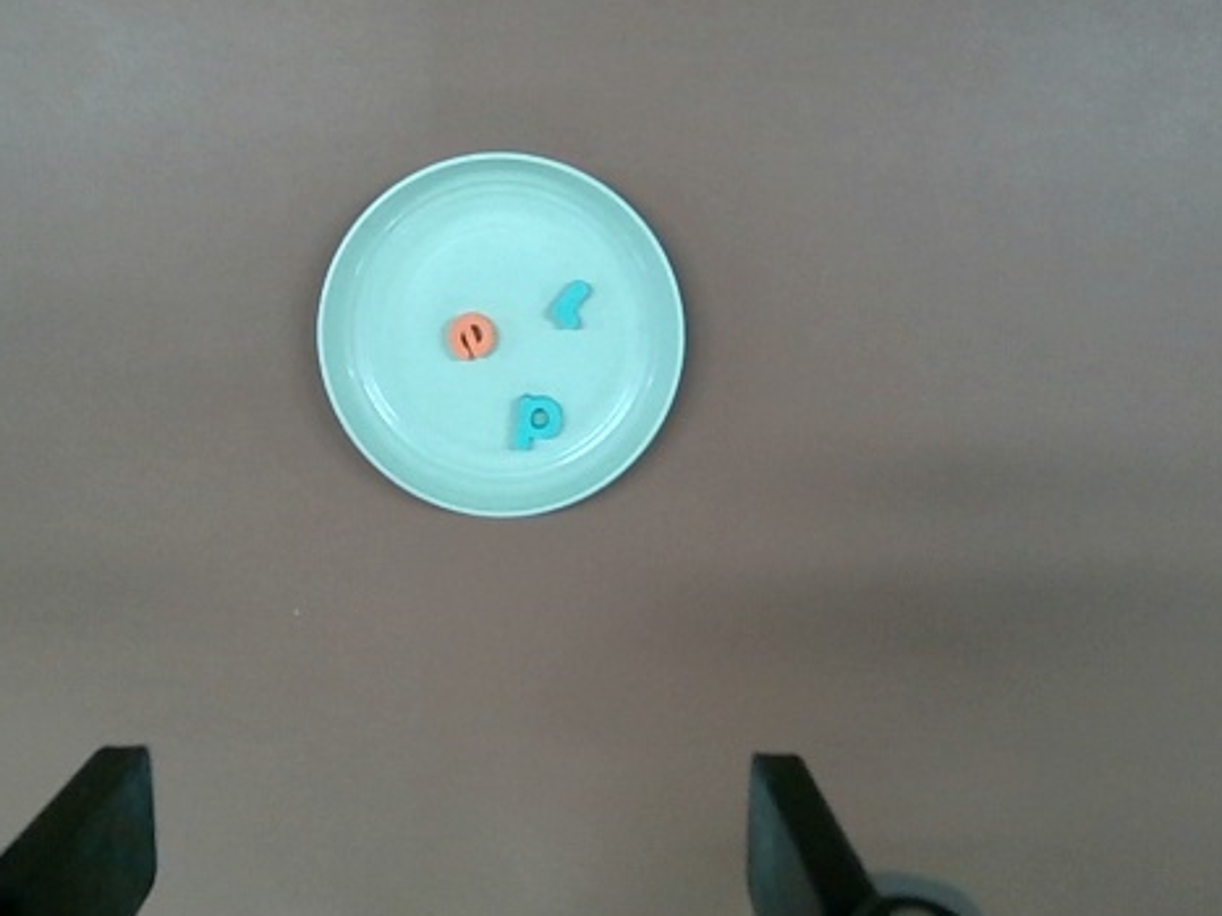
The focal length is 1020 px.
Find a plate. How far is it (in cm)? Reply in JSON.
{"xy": [501, 312], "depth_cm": 56.6}
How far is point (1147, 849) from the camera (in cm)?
62.1
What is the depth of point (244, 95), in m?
0.554
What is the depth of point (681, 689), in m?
0.611
